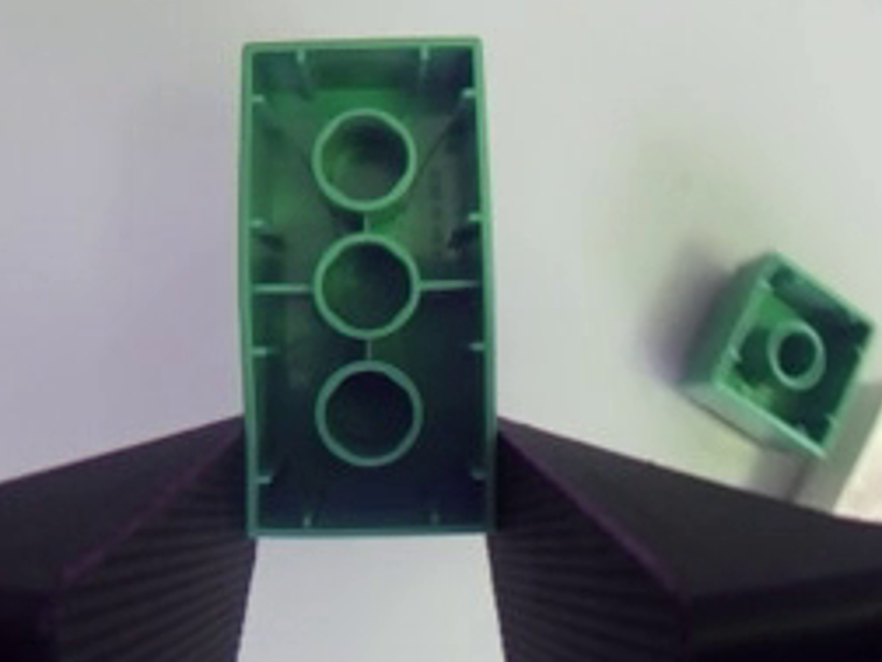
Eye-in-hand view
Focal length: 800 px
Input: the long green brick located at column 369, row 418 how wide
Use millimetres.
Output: The long green brick located at column 369, row 418: about 34 millimetres.
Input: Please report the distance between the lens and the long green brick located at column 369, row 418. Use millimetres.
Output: Close to 110 millimetres.
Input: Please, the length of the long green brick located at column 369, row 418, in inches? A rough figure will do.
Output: I'd say 3 inches.
